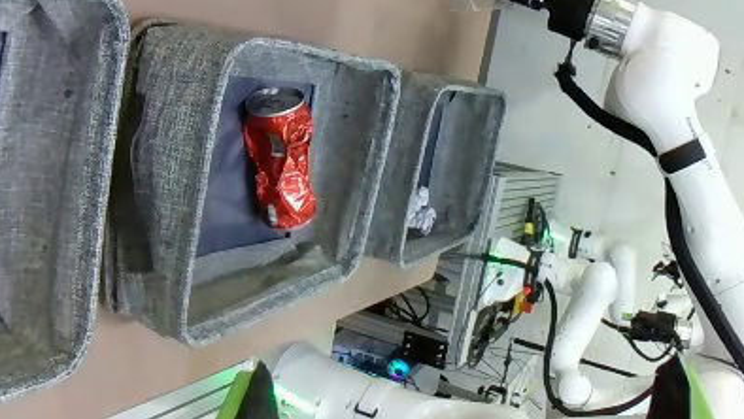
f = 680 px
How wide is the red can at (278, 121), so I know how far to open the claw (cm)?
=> ~5.0 centimeters
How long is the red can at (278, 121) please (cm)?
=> ~12.8 centimeters
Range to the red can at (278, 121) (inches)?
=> ~21.7 inches
